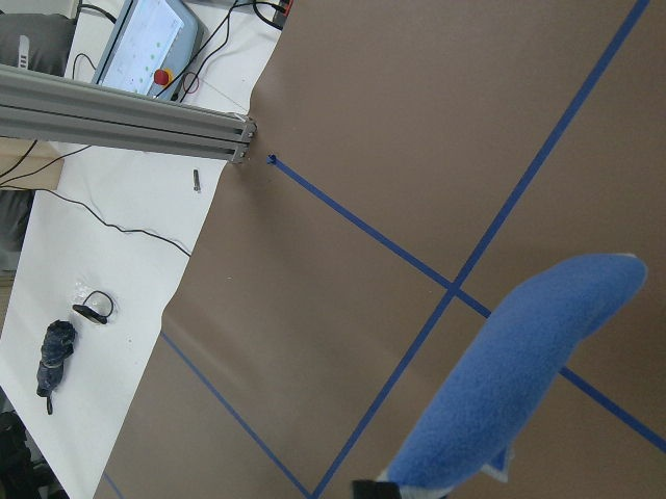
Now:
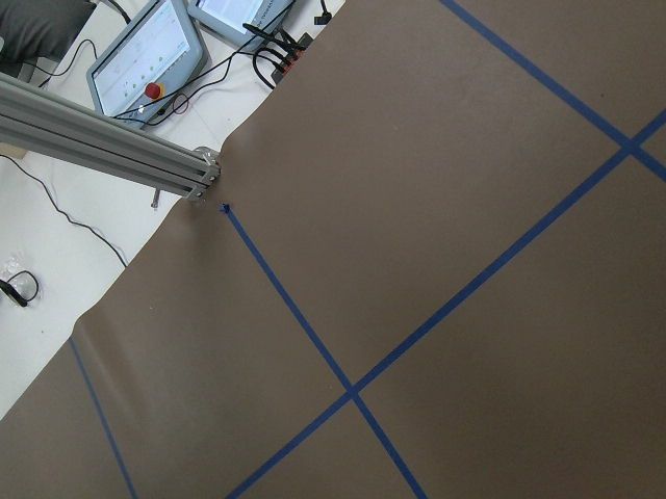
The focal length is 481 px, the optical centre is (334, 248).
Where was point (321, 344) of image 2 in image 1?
[407, 255]
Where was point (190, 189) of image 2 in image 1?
[233, 151]
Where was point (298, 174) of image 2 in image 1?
[334, 99]
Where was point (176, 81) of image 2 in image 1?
[180, 61]
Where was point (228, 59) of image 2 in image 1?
[226, 19]
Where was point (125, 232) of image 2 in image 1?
[178, 222]
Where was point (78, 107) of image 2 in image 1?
[113, 89]
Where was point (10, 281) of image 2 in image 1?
[85, 303]
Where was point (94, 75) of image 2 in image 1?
[99, 83]
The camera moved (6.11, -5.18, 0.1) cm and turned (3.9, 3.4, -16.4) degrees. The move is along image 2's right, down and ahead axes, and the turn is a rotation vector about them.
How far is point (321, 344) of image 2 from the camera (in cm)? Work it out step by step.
Same point in image 1: (407, 255)
Lens distortion: small
Corrected for the turn = (407, 255) rotated by (-3.9, -3.4, 16.4) degrees = (369, 303)
Shift in x = 369 − 321 = 48 px
Pixels from centre = 369 − 334 = 35 px
Depth = (focal length × move right − pixels from centre × move ahead) ÷ shift = (481 × 6.11 − 35 × 0.1) ÷ 48 = (2938.91 − 3.5) ÷ 48 = 2935.41 ÷ 48 = 61.2 cm
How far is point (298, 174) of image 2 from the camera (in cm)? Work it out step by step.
Same point in image 1: (334, 99)
Lens distortion: small
Corrected for the turn = (334, 99) rotated by (-3.9, -3.4, 16.4) degrees = (343, 136)
Shift in x = 343 − 298 = 45 px
Pixels from centre = 343 − 334 = 9 px
Depth = (focal length × move right − pixels from centre × move ahead) ÷ shift = (481 × 6.11 − 9 × 0.1) ÷ 45 = (2938.91 − 0.9) ÷ 45 = 2938.01 ÷ 45 = 65.3 cm
